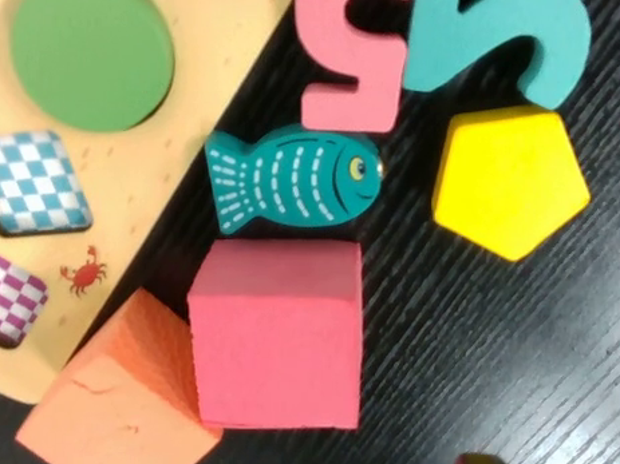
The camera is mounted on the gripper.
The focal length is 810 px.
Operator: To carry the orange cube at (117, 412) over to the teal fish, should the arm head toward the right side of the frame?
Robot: Yes
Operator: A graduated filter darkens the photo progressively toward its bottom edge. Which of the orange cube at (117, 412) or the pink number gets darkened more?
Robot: The orange cube
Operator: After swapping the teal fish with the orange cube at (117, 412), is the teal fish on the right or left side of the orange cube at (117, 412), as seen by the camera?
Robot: Left
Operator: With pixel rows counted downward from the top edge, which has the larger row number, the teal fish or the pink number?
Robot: The teal fish
